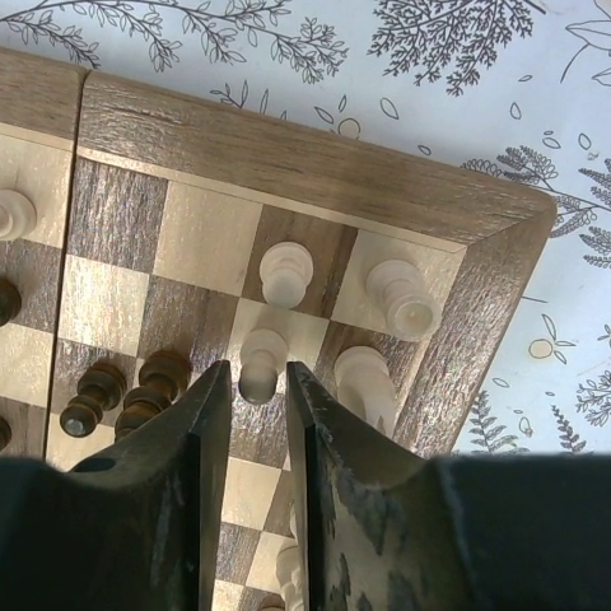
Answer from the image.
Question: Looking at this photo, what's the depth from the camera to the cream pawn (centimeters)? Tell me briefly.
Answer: 14.5 cm.

